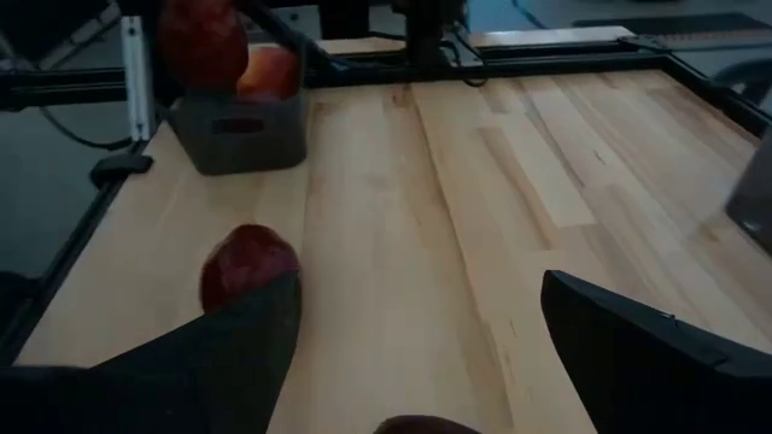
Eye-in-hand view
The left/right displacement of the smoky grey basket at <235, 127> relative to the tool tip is 0.159 metres to the left.
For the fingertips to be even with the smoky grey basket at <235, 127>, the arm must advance 0.291 metres.
